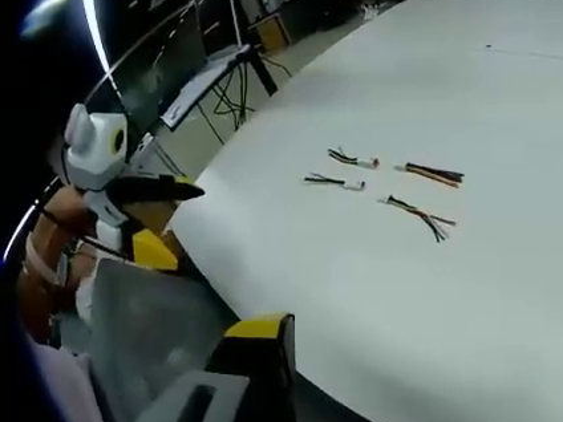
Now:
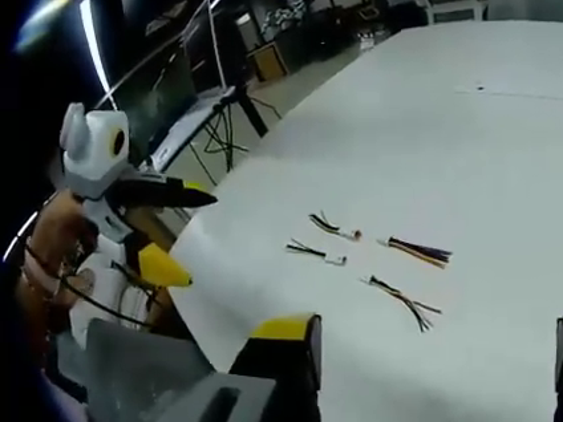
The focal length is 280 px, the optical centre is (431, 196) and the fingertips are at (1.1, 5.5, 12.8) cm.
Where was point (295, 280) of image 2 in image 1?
[313, 207]
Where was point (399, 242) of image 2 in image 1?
[415, 166]
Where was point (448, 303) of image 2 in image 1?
[462, 217]
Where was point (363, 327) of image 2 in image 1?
[380, 242]
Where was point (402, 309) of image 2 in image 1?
[419, 223]
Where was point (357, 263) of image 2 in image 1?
[375, 187]
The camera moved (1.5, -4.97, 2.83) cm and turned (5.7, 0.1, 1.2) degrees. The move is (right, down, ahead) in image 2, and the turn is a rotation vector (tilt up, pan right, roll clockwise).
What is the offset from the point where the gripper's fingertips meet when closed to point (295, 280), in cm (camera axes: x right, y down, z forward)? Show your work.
In image 1: (313, 207)
Lens distortion: too large to triangulate
Estimated depth ~ 28.6 cm
Right of the camera ~ -15.8 cm
Down from the camera ~ 9.7 cm
Offset = (right, down, depth) - fingertips = (-15.8, 9.7, 28.6) - (1.1, 5.5, 12.8) = (-16.9, 4.2, 15.8) cm
Is that point where the fingertips would close? no
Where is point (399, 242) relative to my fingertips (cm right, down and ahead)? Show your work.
In image 1: (415, 166)
Lens distortion: small
With the camera's turn undone = (415, 166) rotated by (-5.7, -0.1, -1.2) degrees = (414, 194)
Parallax in y = 194 - 242 = -48 px
Pixels from centre = 194 - 196 = -2 px
Depth = (focal length * move down - pixels from centre * move ahead) / parallax = (280 * (-4.97) - (-2) * 2.83) / (-48) = (-1391.6 - (-5.66)) / (-48) = -1385.94 / (-48) = 28.9 cm
Right of the camera = (x - centre x) * depth / focal length = (399 - 431) * 28.9 / 280 = -3.3 cm
Down from the camera = (y - centre y) * depth / focal length = (242 - 196) * 28.9 / 280 = 4.7 cm
Offset = (right, down, depth) - fingertips = (-3.3, 4.7, 28.9) - (1.1, 5.5, 12.8) = (-4.4, -0.8, 16.1) cm
Is that point where the fingertips would close? no
